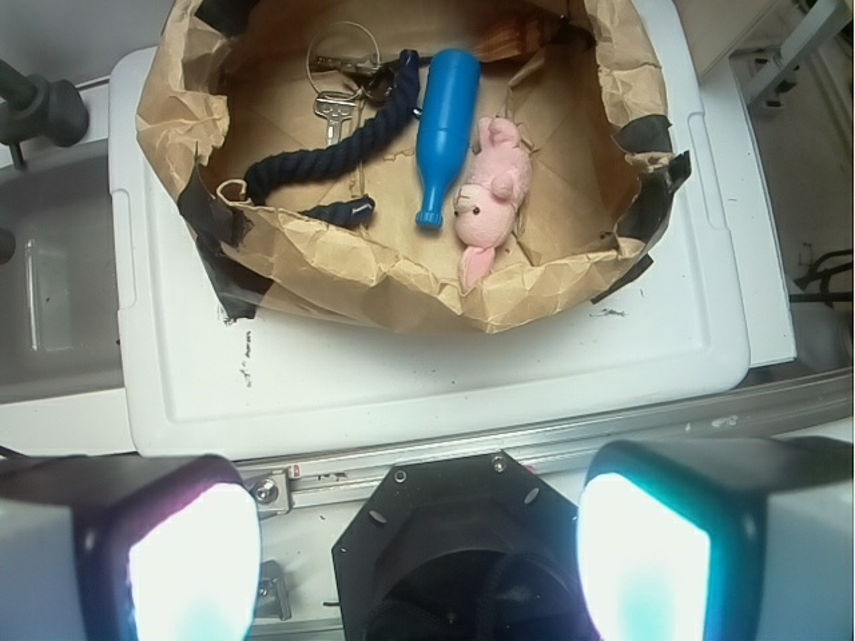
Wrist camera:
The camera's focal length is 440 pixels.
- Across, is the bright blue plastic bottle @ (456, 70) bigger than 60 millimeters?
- no
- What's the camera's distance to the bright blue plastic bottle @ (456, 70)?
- Roughly 27.4 centimeters.
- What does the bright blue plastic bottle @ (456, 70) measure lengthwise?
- Somewhere around 11.5 centimeters.
